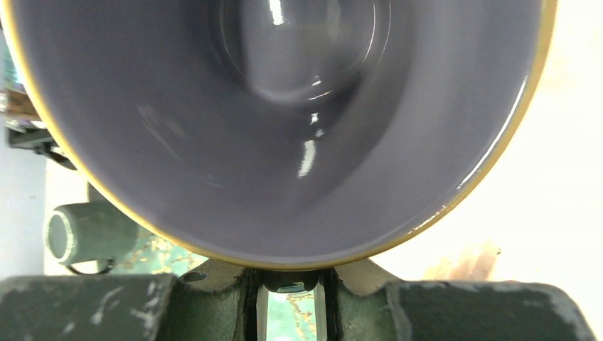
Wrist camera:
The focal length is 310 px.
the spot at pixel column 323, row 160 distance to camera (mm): 113
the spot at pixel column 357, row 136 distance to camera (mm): 115
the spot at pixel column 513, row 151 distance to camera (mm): 260
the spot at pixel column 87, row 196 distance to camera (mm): 542
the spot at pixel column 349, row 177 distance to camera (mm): 99
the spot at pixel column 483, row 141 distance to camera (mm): 67
